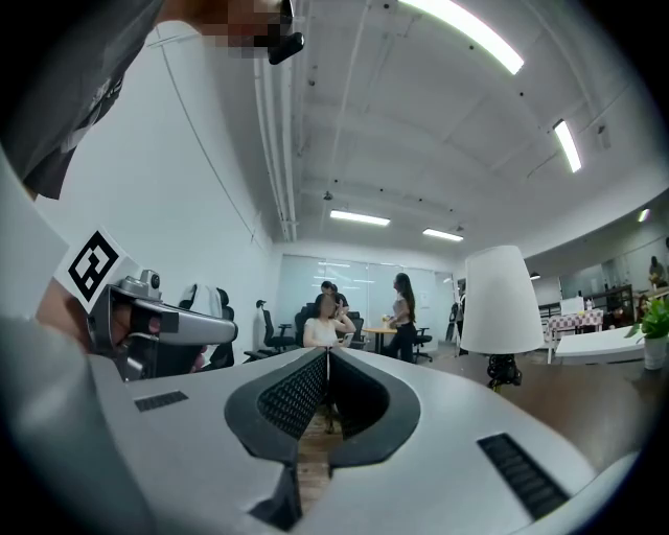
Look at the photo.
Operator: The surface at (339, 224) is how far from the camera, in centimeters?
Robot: Around 432.9 centimeters.
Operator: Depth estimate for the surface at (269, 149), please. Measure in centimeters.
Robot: Around 160.2 centimeters.
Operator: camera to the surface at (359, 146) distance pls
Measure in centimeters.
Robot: Around 242.2 centimeters.
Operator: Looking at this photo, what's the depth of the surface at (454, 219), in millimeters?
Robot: Around 3795 millimeters.
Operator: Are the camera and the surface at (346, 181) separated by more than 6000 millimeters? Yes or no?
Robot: No.
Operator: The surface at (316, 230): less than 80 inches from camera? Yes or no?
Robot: No.
